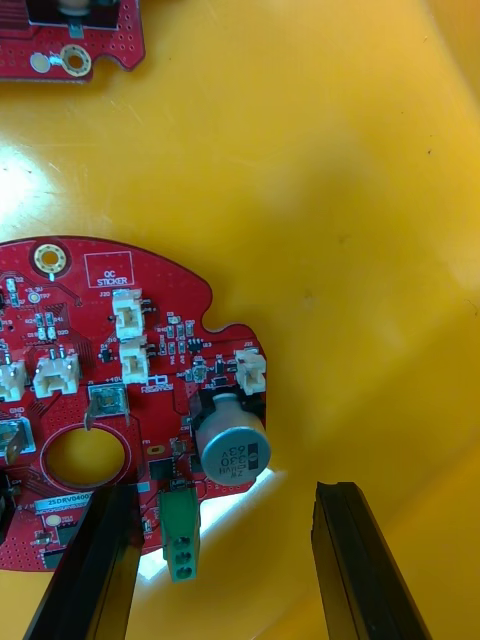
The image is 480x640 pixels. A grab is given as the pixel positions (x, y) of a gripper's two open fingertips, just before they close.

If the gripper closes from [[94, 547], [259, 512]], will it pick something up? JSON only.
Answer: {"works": true}

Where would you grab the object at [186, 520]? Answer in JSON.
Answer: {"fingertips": [[118, 537], [235, 518]]}

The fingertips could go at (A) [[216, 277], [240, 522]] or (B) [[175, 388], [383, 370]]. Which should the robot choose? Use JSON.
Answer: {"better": "A", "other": "slips"}

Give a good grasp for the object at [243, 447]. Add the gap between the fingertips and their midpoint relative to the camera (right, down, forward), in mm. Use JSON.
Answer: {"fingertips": [[125, 441], [324, 402]], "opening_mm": 52, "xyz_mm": [0, 28, 100]}

